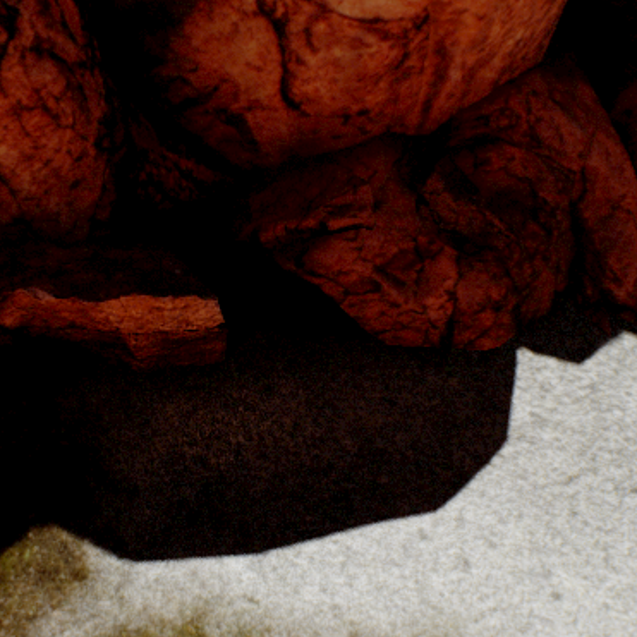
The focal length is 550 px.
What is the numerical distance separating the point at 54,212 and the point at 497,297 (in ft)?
33.8

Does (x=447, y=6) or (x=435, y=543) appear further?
(x=447, y=6)

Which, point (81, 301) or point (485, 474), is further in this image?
point (485, 474)

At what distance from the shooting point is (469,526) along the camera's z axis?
399 inches

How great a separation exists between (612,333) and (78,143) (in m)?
13.8

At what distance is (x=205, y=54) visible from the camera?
14.4 metres

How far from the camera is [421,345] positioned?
12867mm

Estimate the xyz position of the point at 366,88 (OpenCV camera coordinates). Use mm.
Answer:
(1106, -5909, 15109)

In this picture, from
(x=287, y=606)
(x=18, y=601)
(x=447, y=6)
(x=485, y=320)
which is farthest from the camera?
(x=447, y=6)

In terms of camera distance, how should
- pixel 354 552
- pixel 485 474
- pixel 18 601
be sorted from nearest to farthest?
pixel 18 601 → pixel 354 552 → pixel 485 474

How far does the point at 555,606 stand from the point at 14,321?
1006cm

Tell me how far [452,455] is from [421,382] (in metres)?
1.75

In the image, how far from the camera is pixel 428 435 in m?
11.5

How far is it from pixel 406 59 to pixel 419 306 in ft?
21.5

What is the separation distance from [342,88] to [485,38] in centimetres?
365

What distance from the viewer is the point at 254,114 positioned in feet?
49.9

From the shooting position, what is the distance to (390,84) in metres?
15.2

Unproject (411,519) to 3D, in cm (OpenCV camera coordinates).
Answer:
(161, 365, 999)

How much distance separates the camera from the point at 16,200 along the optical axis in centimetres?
1147

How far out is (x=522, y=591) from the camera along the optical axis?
30.6ft

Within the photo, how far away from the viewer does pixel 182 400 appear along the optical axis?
997 cm

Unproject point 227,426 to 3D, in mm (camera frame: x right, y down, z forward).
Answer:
(-1787, 2096, 10259)

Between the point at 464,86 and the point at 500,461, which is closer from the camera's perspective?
the point at 500,461
